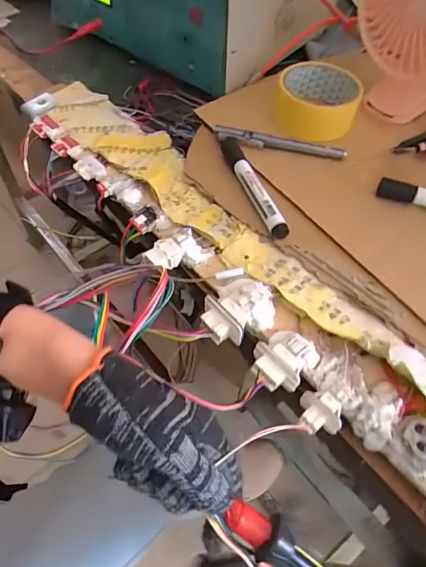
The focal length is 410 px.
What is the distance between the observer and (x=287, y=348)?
319 millimetres

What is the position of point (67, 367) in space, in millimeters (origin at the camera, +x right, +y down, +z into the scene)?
(-94, 55, 262)

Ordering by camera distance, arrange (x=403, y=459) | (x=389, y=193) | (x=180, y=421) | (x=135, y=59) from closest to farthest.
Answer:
(x=180, y=421), (x=403, y=459), (x=389, y=193), (x=135, y=59)

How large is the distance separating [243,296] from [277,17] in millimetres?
388

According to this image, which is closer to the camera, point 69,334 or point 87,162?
point 69,334

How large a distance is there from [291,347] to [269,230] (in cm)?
11.9

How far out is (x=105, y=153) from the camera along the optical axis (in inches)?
17.77

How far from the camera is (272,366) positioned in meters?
0.307

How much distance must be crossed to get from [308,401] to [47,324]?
0.626 ft

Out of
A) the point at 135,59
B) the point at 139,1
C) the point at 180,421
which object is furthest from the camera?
the point at 135,59

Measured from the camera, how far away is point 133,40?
56.4 centimetres

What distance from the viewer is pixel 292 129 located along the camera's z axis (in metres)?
0.485

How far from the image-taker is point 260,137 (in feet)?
1.489

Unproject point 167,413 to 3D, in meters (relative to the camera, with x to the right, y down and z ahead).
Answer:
(-0.028, 0.080, 0.250)

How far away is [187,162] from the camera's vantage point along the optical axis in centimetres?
44.7

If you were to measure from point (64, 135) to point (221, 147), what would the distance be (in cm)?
17.9

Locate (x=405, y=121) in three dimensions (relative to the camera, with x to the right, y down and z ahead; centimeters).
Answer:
(22.2, -18.8, 49.7)

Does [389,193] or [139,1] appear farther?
[139,1]

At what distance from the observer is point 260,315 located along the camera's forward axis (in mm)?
338

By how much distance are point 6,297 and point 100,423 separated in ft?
0.365

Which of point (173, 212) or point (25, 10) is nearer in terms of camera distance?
point (173, 212)

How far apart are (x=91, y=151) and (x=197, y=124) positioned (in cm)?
13.0

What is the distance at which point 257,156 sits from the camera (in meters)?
0.465
